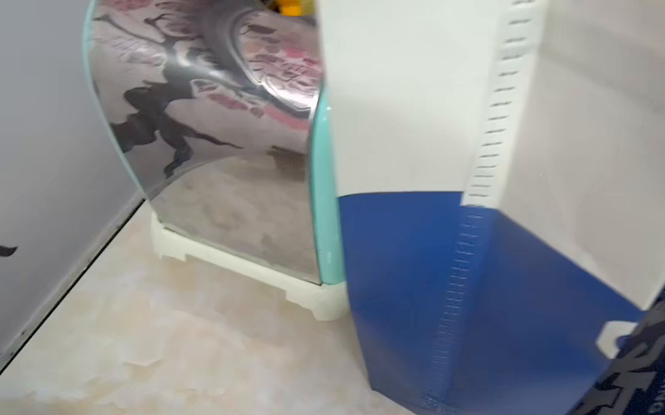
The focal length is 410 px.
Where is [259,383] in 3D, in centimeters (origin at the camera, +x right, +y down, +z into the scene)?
(-5.1, 11.9, 29.6)

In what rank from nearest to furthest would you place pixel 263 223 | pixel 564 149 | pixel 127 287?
pixel 564 149 < pixel 263 223 < pixel 127 287

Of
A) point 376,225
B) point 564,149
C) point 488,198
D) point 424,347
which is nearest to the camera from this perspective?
point 564,149

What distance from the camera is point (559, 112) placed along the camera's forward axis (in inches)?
3.86

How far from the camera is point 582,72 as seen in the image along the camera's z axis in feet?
0.293

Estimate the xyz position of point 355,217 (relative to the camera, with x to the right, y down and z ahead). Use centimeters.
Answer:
(1.0, 0.4, 15.4)

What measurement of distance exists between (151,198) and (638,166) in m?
0.277

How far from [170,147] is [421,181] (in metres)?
0.166

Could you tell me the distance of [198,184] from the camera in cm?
25.9

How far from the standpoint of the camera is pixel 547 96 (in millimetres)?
99

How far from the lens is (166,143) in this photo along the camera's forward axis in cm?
24.7

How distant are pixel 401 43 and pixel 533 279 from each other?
0.286 ft

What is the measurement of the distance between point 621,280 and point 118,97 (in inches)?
9.72

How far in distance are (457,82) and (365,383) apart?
23.6 cm

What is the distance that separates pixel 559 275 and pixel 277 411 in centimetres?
22.4

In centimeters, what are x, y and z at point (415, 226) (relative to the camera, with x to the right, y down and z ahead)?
(3.1, 0.7, 14.6)

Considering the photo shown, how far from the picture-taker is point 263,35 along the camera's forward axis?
0.216 metres

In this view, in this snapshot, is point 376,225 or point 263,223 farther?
point 263,223

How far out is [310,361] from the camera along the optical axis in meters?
0.302

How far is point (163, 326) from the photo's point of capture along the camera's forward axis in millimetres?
327

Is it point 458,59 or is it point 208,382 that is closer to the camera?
point 458,59

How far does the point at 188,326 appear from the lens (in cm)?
32.7

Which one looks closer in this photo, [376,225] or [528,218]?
[528,218]
